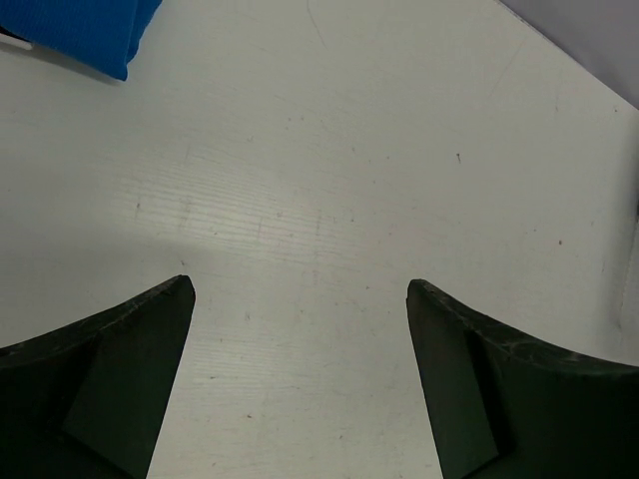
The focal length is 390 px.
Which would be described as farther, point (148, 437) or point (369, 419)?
point (369, 419)

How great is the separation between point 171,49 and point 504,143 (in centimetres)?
34.7

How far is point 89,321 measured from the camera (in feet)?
0.323

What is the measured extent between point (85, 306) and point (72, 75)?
0.477 feet

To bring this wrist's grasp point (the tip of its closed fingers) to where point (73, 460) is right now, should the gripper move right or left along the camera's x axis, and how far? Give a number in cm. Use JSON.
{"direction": "left", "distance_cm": 4.4}

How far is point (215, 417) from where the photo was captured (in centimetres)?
29.8

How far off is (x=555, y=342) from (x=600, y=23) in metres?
0.375

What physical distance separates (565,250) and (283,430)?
16.26 inches

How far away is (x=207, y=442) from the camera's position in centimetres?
29.6

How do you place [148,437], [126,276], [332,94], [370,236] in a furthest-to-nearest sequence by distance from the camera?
[370,236] → [332,94] → [126,276] → [148,437]

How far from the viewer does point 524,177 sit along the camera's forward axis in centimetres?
44.5

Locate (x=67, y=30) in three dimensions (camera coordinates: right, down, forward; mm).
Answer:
(-133, -116, 211)

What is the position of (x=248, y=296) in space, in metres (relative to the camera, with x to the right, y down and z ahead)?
(-0.049, 0.041, 0.303)

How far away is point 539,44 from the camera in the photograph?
0.442 m

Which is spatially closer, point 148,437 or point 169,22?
point 148,437

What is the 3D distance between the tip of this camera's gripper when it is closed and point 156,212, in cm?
16.0

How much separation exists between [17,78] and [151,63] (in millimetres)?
76

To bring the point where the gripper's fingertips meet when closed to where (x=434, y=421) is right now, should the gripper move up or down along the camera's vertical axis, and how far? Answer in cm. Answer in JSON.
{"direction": "down", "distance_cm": 3.7}

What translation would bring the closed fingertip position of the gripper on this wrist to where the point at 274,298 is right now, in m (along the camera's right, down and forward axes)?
(-0.025, 0.028, 0.163)

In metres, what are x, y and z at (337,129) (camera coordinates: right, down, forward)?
(0.022, -0.096, 0.329)

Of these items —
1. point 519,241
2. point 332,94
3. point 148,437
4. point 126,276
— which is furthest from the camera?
point 519,241

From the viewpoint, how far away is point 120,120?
253 mm

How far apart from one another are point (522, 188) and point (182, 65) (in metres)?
0.379

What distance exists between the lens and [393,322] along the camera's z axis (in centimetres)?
37.2

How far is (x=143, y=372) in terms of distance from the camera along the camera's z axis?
0.358 feet

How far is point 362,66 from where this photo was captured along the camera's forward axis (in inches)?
13.20

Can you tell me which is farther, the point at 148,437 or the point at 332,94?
the point at 332,94
